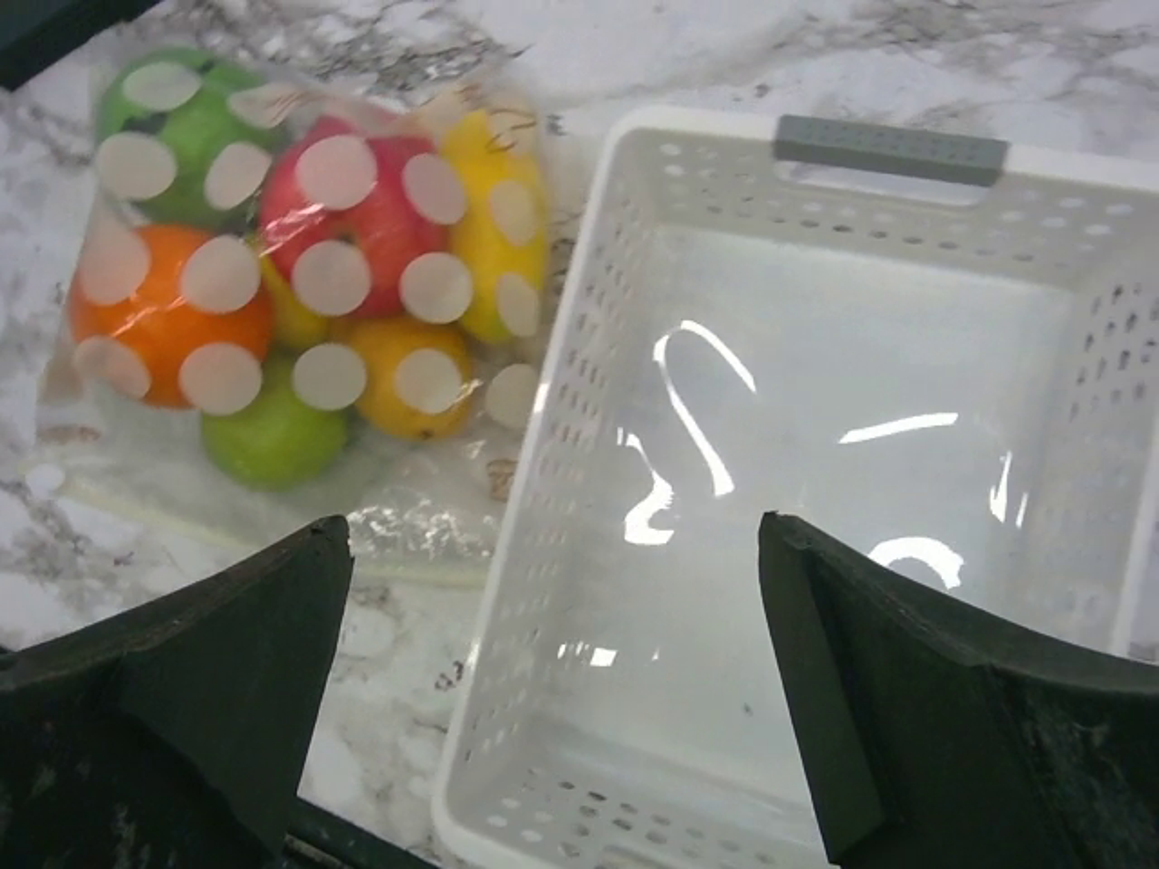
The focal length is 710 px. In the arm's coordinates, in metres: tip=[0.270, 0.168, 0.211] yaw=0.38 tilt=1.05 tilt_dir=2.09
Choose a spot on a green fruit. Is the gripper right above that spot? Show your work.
Green fruit: pixel (167, 104)
Going straight down, the gripper lands at: (675, 545)
Error right in the picture: about -0.181 m
Error up in the picture: about 0.177 m
Picture right, in the arm's axes = (cos(yaw), sin(yaw)) = (cos(0.38), sin(0.38)) = (0.929, 0.371)
Picture up, in the arm's axes = (-sin(yaw), cos(yaw)) = (-0.371, 0.929)
Move = error right * picture right + error up * picture up = -0.181 * (0.929, 0.371) + 0.177 * (-0.371, 0.929) = (-0.234, 0.097) m
Target = tip + move = (0.270, 0.168) + (-0.234, 0.097) = (0.036, 0.265) m
Length of the move = sqrt((-0.234)^2 + 0.097^2) = 0.253 m
Lined up (within 0.02 m)? 0.253 >= 0.02, so no
